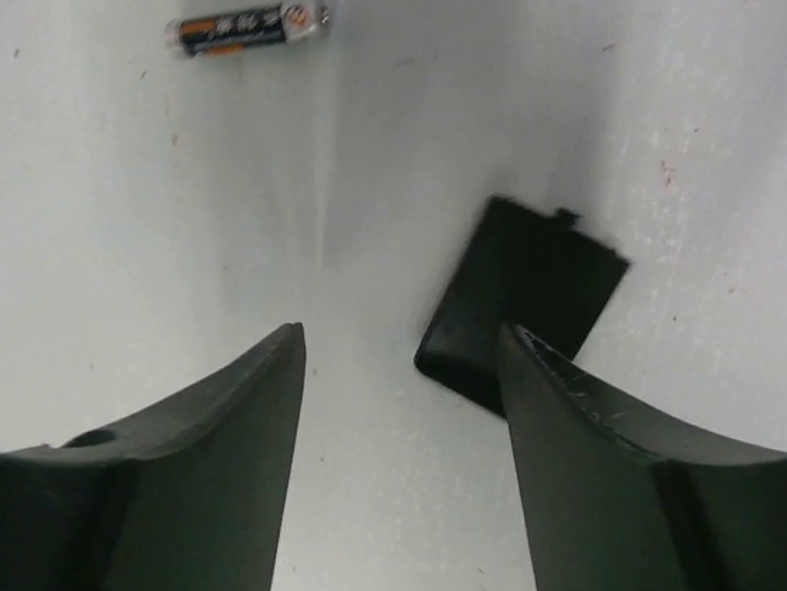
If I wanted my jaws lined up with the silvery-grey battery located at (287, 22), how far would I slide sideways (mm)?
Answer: 28 mm left, approximately.
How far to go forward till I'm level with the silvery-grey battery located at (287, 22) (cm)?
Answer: Estimated 5.2 cm.
